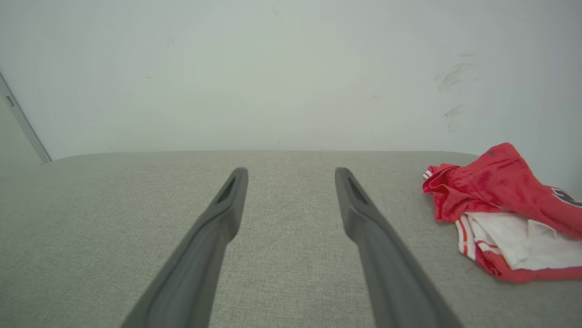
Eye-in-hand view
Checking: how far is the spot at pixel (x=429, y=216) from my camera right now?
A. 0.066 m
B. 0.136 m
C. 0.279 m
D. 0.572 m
C
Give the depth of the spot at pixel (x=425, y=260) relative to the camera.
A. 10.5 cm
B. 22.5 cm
B
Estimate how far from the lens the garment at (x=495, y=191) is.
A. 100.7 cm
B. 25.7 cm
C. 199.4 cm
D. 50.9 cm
B
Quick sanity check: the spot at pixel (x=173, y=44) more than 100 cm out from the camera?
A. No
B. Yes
A
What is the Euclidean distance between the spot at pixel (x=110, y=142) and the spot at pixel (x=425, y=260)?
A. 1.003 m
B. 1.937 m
A
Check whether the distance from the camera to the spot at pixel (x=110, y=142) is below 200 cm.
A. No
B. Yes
B
